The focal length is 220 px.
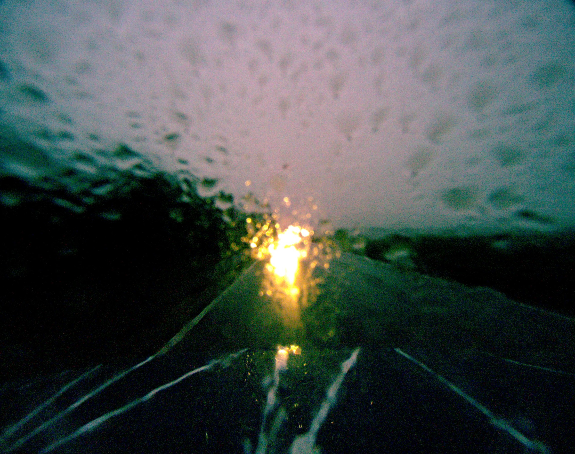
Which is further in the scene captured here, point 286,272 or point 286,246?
point 286,246

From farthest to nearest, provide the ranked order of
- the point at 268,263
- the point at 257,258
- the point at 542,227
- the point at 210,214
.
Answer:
the point at 210,214
the point at 257,258
the point at 268,263
the point at 542,227

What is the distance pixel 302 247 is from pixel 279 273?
16468mm

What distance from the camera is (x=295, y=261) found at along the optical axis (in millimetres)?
13430

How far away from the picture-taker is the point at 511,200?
1.83 m

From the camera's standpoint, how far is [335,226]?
2.61 meters

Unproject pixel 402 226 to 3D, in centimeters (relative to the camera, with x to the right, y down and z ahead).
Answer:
(110, 0, 214)

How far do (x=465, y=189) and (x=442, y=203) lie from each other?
322 mm

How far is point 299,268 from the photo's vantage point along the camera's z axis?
35.4 feet

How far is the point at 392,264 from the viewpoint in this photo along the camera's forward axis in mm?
12252

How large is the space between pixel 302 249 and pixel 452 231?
21.6 meters

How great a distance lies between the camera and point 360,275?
8918mm

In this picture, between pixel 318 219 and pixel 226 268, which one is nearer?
pixel 318 219

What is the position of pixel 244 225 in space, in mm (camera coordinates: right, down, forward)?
(-7923, -260, 39873)

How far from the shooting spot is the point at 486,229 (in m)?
1.98

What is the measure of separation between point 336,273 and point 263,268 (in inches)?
154

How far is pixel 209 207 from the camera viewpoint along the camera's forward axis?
23.0m

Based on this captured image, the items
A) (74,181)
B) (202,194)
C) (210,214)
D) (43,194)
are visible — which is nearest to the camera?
(43,194)

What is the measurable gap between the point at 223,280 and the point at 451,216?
8.36 meters

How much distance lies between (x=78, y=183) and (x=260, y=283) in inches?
337

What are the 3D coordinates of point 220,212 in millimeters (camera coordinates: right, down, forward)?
(-8677, -1816, 28389)

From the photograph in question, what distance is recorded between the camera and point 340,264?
12.0 metres

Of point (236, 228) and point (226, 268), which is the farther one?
point (236, 228)
